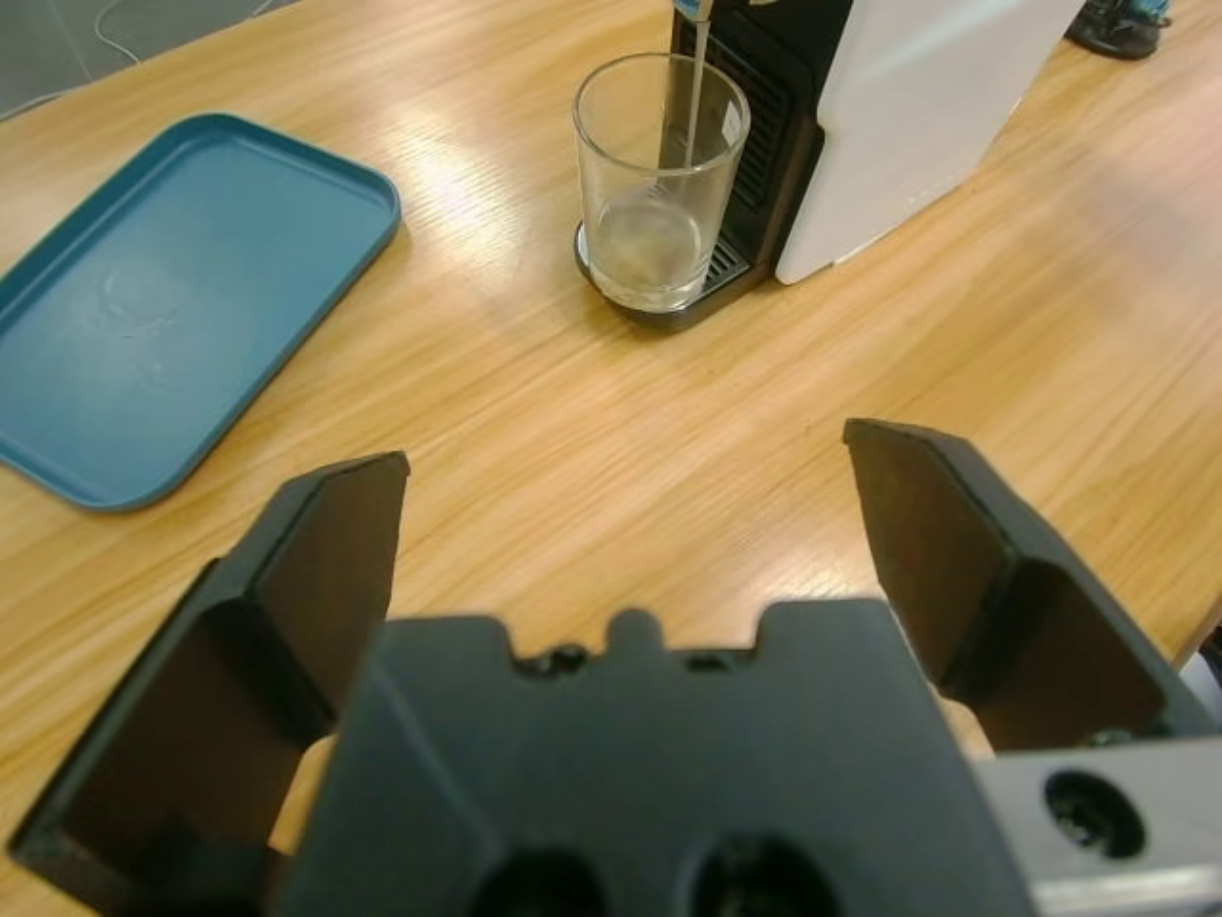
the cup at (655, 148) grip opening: 0.065 metres
